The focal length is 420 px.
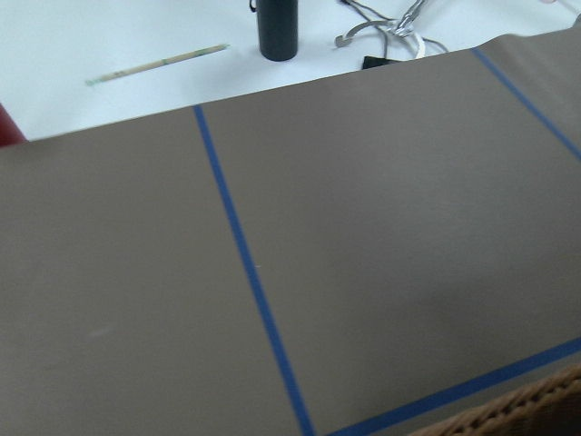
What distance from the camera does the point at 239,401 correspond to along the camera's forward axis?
332 millimetres

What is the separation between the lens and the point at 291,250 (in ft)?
1.350

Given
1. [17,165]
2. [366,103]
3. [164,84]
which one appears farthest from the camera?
[164,84]

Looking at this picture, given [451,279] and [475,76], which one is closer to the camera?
[451,279]

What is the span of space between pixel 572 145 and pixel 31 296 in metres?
0.616

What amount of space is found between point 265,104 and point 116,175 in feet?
0.647

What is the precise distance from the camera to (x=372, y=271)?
0.404 meters

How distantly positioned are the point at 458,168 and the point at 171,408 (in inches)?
15.23

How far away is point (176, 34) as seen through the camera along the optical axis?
75.6 cm

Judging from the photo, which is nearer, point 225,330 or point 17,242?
point 225,330

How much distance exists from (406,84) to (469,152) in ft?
0.433

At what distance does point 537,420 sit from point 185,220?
34.1 centimetres

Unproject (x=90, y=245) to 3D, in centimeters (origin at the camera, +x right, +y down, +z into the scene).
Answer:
(-19.1, 2.5, 40.1)

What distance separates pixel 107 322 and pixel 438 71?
519 mm

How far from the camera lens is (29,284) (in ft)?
1.231

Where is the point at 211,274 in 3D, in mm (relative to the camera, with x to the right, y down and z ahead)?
(-73, 51, 392)

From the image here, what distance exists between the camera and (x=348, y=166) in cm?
47.7

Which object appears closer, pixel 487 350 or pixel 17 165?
pixel 487 350

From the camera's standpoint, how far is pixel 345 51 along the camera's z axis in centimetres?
76.5

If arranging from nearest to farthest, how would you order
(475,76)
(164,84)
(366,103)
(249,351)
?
(249,351) < (366,103) < (475,76) < (164,84)

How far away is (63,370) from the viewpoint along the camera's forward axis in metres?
0.337

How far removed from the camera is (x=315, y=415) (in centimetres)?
32.9

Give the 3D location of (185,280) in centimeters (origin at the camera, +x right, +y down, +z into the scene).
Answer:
(-9.6, 5.5, 38.7)
